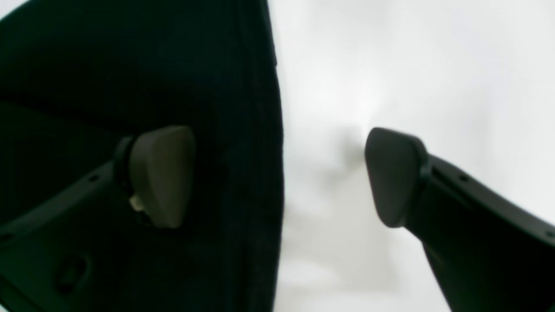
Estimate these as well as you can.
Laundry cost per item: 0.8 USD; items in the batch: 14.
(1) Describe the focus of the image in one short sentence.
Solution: The image is rather soft and blurry, with little fine detail.
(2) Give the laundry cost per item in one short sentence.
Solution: The laundry cost is 0.8 USD per item.
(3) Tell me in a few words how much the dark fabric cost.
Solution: Can't tell from the photo.
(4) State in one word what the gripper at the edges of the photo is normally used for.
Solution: Grasping
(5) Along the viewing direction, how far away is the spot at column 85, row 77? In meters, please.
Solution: 0.105
